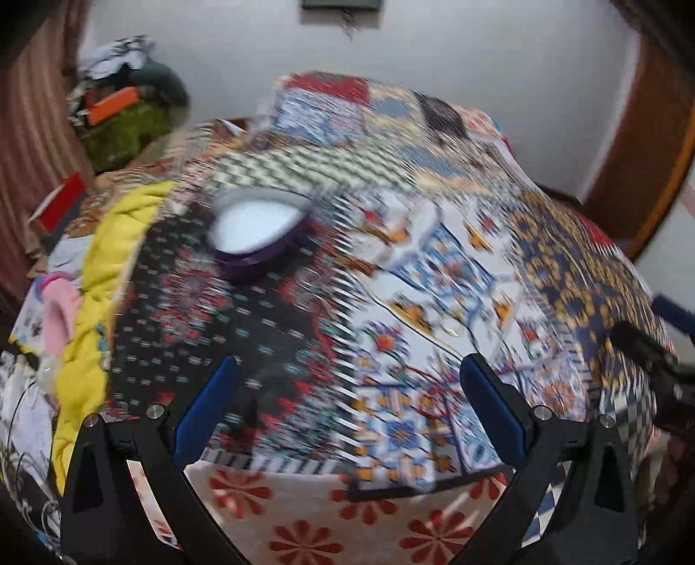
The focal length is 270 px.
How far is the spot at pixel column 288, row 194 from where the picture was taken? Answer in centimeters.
24.4 centimeters
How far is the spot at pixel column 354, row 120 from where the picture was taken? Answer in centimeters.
57.6 centimeters
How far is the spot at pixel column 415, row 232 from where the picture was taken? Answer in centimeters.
25.6 centimeters
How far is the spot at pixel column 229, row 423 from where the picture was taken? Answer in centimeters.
13.1 centimeters
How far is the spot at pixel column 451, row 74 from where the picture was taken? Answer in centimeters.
107.5 centimeters
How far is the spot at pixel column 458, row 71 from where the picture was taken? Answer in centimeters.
105.5 centimeters
